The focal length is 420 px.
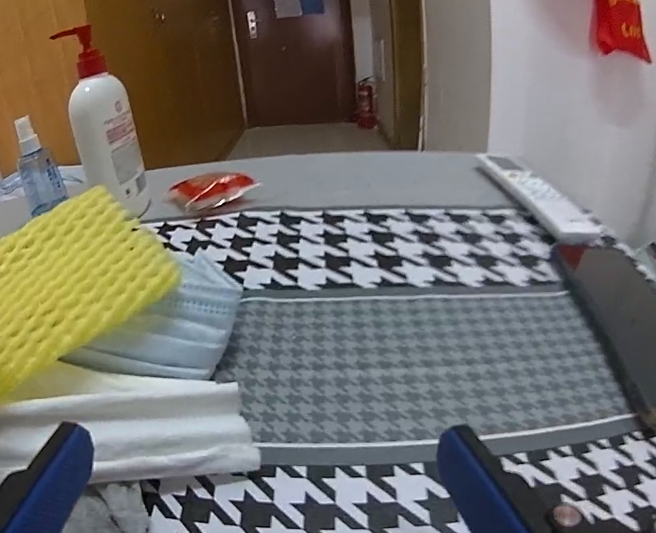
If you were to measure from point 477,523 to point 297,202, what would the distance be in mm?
318

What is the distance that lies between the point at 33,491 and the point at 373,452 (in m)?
0.13

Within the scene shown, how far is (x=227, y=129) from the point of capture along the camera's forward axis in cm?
297.3

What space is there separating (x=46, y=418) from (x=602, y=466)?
23.4 centimetres

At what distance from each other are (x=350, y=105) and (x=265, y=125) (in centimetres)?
80.6

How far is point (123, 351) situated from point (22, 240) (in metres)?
0.07

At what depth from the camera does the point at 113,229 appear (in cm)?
16.5

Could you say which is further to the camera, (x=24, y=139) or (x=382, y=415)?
(x=24, y=139)

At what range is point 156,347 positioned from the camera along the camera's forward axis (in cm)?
17.3

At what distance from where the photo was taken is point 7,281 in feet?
0.43

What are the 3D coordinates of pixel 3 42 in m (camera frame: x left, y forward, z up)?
(1.126, 1.007, 0.880)

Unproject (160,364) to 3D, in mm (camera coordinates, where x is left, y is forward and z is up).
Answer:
(76, 174, -44)

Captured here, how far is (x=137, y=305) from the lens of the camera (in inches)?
6.12

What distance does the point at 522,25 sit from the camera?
991 mm

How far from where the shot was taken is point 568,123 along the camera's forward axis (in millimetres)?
1145

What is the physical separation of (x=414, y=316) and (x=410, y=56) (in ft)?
8.40

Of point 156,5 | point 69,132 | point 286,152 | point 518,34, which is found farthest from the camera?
point 286,152

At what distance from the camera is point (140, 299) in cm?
15.7

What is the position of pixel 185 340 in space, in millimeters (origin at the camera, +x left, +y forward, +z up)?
(65, 181, -34)

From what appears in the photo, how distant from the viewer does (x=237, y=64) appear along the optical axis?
3.35 meters

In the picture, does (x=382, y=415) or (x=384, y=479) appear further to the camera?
(x=382, y=415)

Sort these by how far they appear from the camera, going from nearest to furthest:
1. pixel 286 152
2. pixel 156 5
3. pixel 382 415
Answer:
1. pixel 382 415
2. pixel 156 5
3. pixel 286 152

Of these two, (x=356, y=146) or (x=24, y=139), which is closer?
(x=24, y=139)
